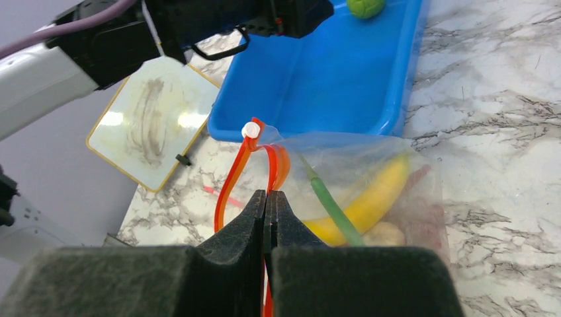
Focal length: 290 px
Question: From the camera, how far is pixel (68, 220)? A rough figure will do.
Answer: 0.71 metres

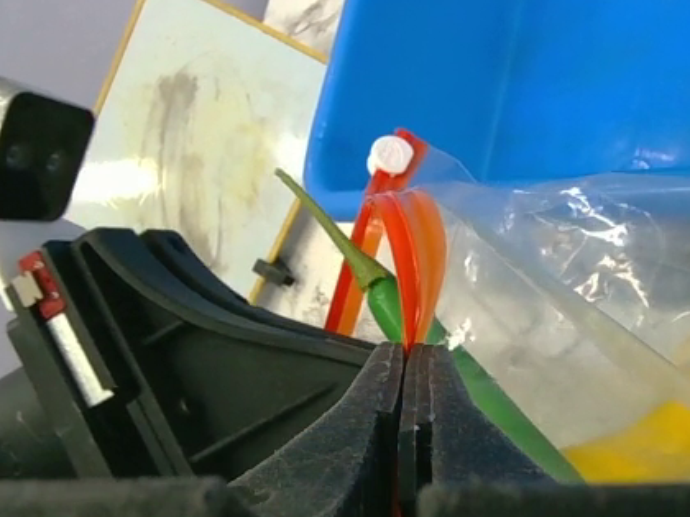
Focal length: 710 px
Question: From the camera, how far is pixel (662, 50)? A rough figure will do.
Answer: 0.40 metres

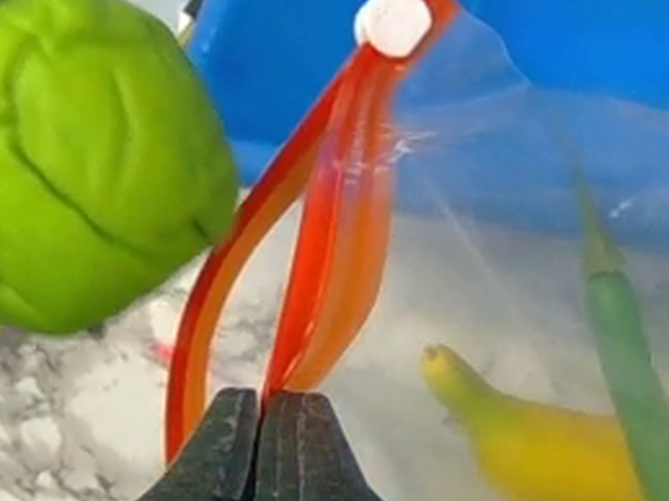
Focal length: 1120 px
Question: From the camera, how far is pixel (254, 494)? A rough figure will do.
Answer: 0.11 metres

